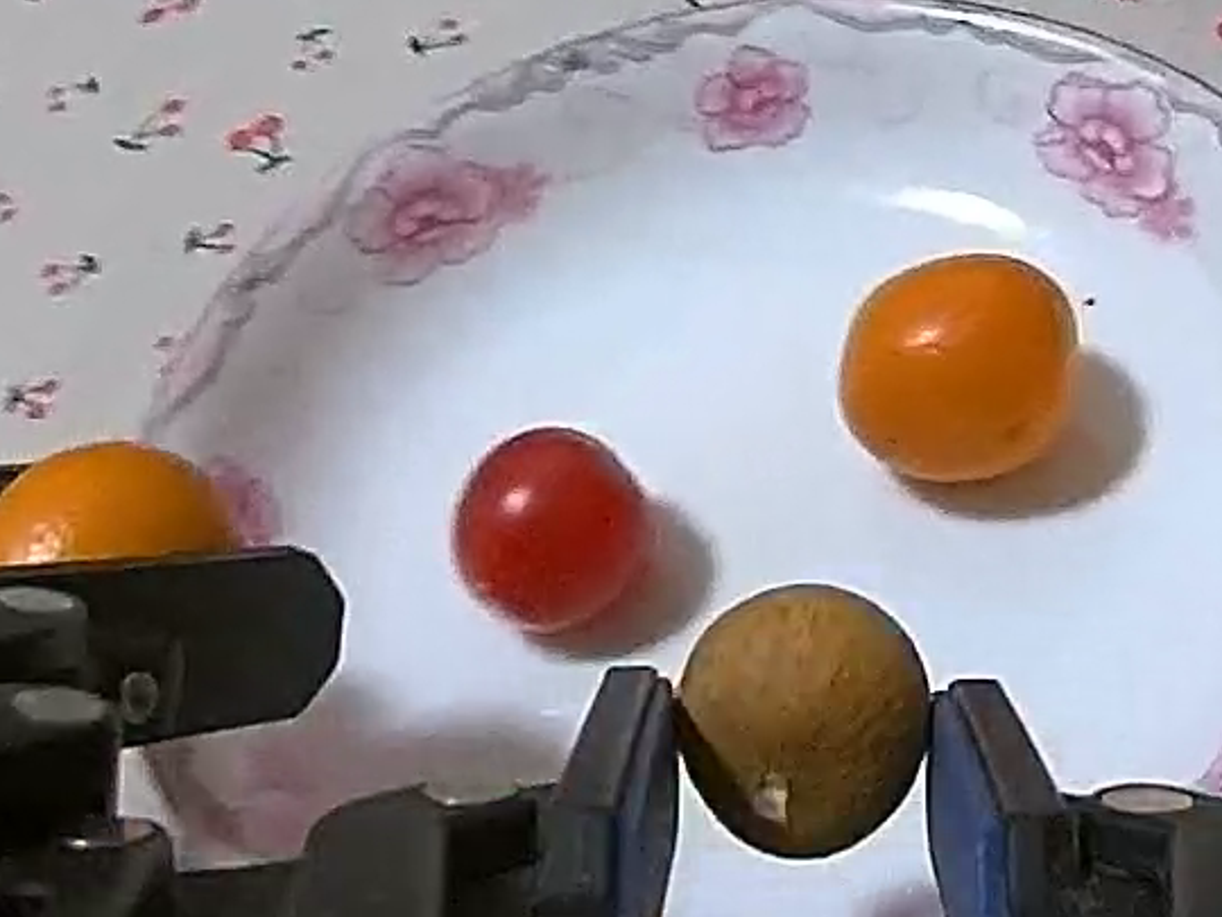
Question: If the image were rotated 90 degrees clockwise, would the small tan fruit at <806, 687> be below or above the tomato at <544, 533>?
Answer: Below

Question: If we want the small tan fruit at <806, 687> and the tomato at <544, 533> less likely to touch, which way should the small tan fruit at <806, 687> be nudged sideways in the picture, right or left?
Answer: Right

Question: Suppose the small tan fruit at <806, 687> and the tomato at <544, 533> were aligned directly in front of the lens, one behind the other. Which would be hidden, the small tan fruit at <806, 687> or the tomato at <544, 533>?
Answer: The tomato

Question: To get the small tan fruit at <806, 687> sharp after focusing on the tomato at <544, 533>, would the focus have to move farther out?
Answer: No

